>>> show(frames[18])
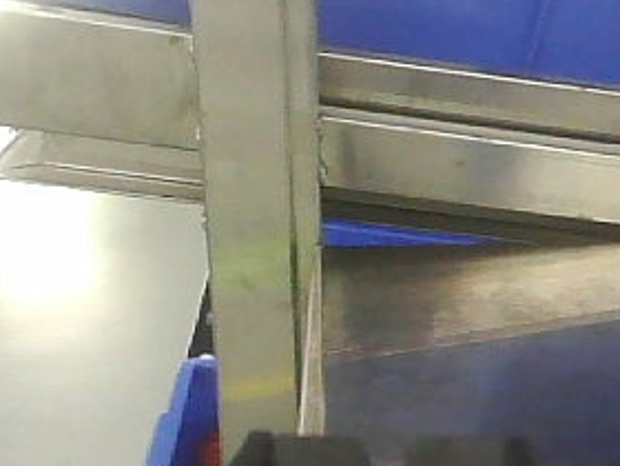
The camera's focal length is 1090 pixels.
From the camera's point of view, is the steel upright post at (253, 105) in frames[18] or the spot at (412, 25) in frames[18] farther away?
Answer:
the spot at (412, 25) in frames[18]
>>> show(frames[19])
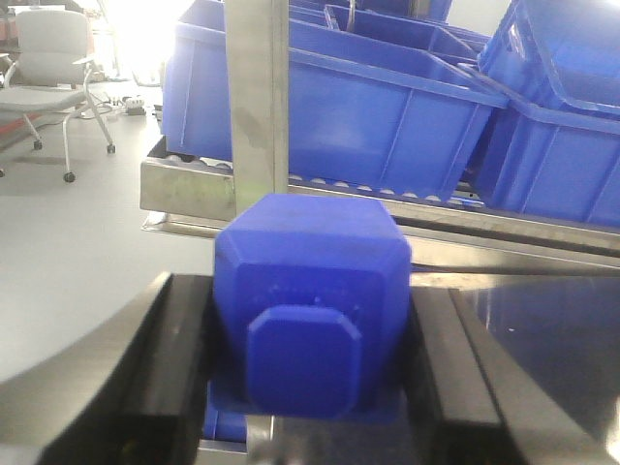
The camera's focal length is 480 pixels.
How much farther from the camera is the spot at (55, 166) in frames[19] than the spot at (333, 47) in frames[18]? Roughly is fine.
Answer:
2.06 meters
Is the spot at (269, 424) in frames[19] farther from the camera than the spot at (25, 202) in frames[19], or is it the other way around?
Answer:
the spot at (25, 202) in frames[19]
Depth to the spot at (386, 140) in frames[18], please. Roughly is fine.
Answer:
0.58 meters
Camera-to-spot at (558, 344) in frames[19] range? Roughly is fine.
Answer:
0.51 meters
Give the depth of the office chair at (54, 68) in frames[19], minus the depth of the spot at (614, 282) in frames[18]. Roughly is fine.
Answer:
2.08 meters
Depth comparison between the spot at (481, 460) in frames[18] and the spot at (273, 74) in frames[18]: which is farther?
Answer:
the spot at (273, 74) in frames[18]
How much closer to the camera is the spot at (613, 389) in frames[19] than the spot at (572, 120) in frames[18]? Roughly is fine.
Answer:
0.17 meters
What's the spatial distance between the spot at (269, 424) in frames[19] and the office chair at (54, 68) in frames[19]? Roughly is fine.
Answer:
2.77 meters
